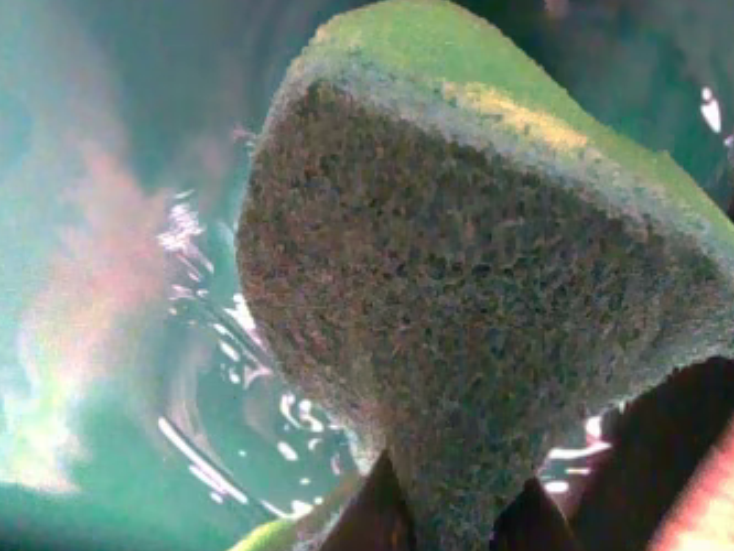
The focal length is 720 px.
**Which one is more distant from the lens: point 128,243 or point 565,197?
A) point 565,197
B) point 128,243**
B

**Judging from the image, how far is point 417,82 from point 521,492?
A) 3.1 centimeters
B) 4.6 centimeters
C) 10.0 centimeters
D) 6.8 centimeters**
B

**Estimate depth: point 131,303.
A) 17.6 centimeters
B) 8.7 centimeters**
A

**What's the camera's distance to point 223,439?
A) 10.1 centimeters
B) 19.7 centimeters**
B

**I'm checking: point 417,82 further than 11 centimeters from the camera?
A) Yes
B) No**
B

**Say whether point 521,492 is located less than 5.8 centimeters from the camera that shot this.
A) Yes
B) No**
B

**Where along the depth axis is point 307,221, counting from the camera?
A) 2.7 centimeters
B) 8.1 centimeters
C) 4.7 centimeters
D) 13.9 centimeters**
B

